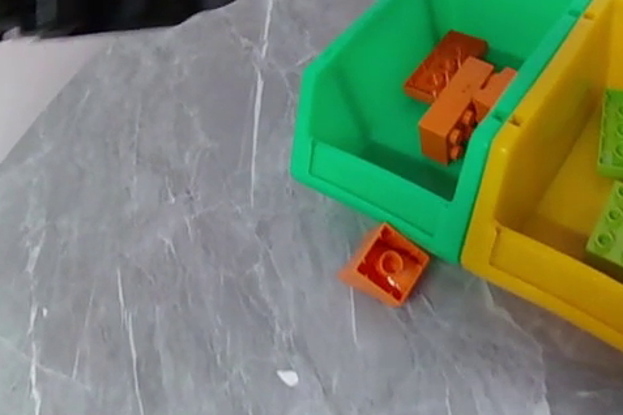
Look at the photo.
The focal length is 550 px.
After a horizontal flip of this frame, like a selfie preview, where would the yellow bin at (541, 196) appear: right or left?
left
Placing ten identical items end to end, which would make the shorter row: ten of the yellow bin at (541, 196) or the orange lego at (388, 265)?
the orange lego
